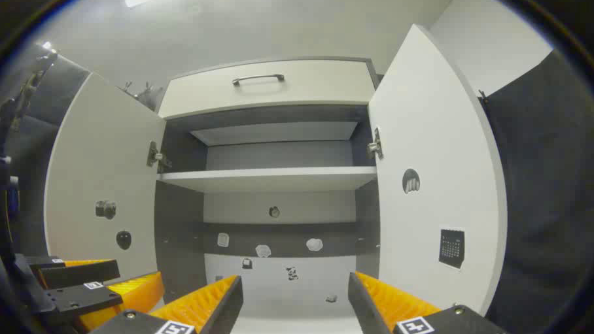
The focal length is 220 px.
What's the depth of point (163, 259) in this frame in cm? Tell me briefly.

Approximately 36.8 cm.

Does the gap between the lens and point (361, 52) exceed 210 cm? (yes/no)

no

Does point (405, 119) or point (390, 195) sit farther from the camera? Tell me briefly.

Point (390, 195), by depth.

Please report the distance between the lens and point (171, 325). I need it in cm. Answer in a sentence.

That's 5.2 cm.

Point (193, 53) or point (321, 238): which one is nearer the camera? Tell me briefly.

Point (321, 238).

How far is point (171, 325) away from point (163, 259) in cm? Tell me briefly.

Looks like 43.6 cm.

